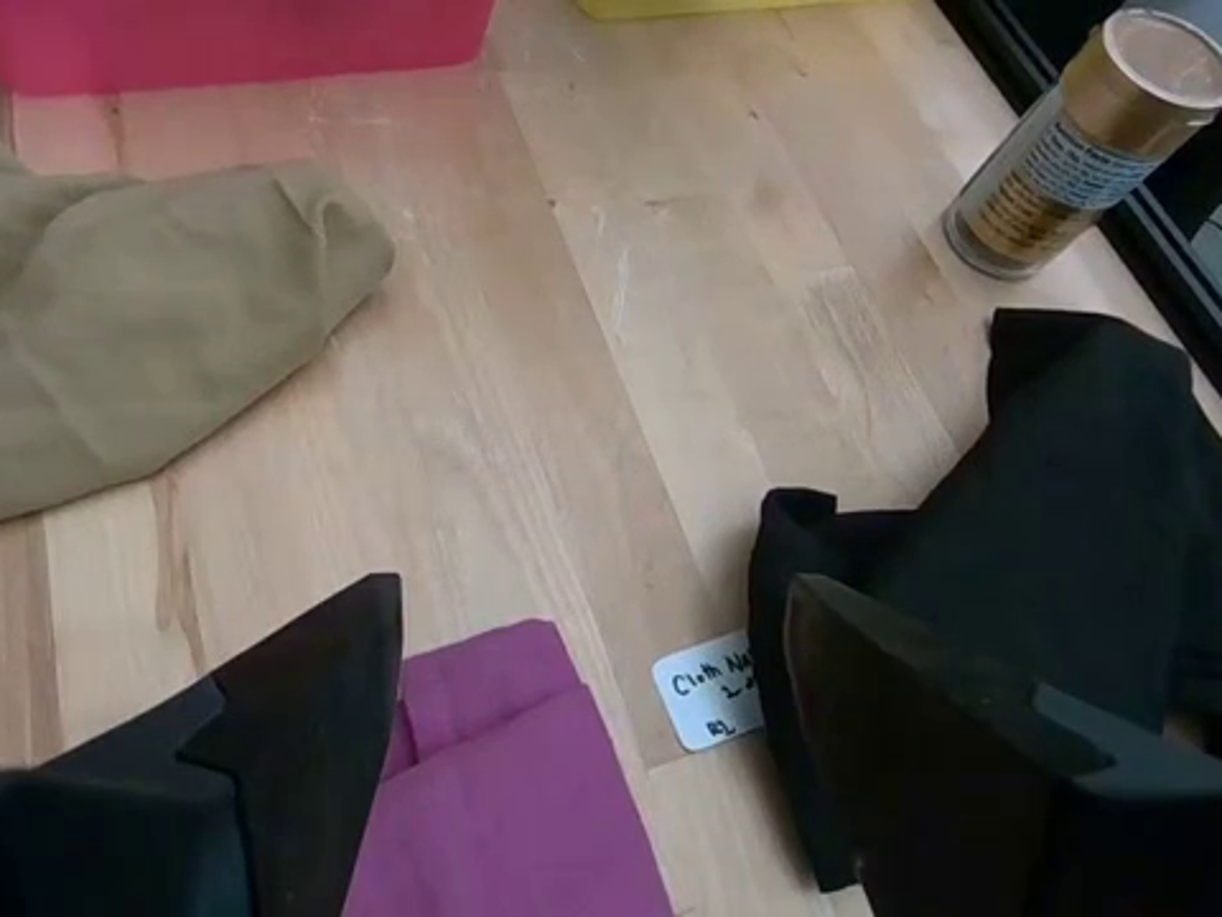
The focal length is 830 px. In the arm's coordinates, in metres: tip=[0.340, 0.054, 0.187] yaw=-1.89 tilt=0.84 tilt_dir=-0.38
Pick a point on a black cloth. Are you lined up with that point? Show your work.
Black cloth: at (1090, 559)
Spot straight below the gripper: (514, 767)
Offset right in the image ~ 0.220 m
Offset up in the image ~ 0.078 m
Image right, in the arm's axes = (cos(yaw), sin(yaw)) = (cos(-1.89), sin(-1.89)) = (-0.314, -0.949)
Image up, in the arm's axes = (-sin(yaw), cos(yaw)) = (0.949, -0.314)
Move = offset right * image right + offset up * image up = 0.220 * (-0.314, -0.949) + 0.078 * (0.949, -0.314) = (0.005, -0.233) m
New position = tip + move = (0.340, 0.054) + (0.005, -0.233) = (0.345, -0.179) m
Length of the move = sqrt(0.005**2 + (-0.233)**2) = 0.233 m
Lined up (within 0.02 m)? 0.233 >= 0.02, so no
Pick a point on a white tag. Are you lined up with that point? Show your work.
White tag: at (706, 673)
Spot straight below the gripper: (514, 767)
Offset right in the image ~ 0.075 m
Offset up in the image ~ 0.038 m
Image right, in the arm's axes = (cos(yaw), sin(yaw)) = (cos(-1.89), sin(-1.89)) = (-0.314, -0.949)
Image up, in the arm's axes = (-sin(yaw), cos(yaw)) = (0.949, -0.314)
Move = offset right * image right + offset up * image up = 0.075 * (-0.314, -0.949) + 0.038 * (0.949, -0.314) = (0.013, -0.083) m
New position = tip + move = (0.340, 0.054) + (0.013, -0.083) = (0.353, -0.029) m
Length of the move = sqrt(0.013**2 + (-0.083)**2) = 0.084 m
Lined up (within 0.02 m)? 0.084 >= 0.02, so no
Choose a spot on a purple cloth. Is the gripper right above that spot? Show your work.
Purple cloth: at (502, 836)
Spot straight below the gripper: (514, 767)
Offset right in the image ~ -0.003 m
Offset up in the image ~ -0.020 m
Image right, in the arm's axes = (cos(yaw), sin(yaw)) = (cos(-1.89), sin(-1.89)) = (-0.314, -0.949)
Image up, in the arm's axes = (-sin(yaw), cos(yaw)) = (0.949, -0.314)
Move = offset right * image right + offset up * image up = -0.003 * (-0.314, -0.949) + (-0.020) * (0.949, -0.314) = (-0.018, 0.009) m
New position = tip + move = (0.340, 0.054) + (-0.018, 0.009) = (0.322, 0.063) m
Length of the move = sqrt((-0.018)**2 + 0.009**2) = 0.02012 m
Lined up (within 0.02 m)? 0.02012 >= 0.02, so no
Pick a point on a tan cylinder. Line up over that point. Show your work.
Tan cylinder: at (1149, 80)
Spot straight below the gripper: (514, 767)
Offset right in the image ~ 0.257 m
Offset up in the image ~ 0.262 m
Image right, in the arm's axes = (cos(yaw), sin(yaw)) = (cos(-1.89), sin(-1.89)) = (-0.314, -0.949)
Image up, in the arm's axes = (-sin(yaw), cos(yaw)) = (0.949, -0.314)
Move = offset right * image right + offset up * image up = 0.257 * (-0.314, -0.949) + 0.262 * (0.949, -0.314) = (0.168, -0.326) m
New position = tip + move = (0.340, 0.054) + (0.168, -0.326) = (0.508, -0.272) m
Length of the move = sqrt(0.168**2 + (-0.326)**2) = 0.367 m
Lined up before moving (within 0.02 m)? 0.367 >= 0.02, so no
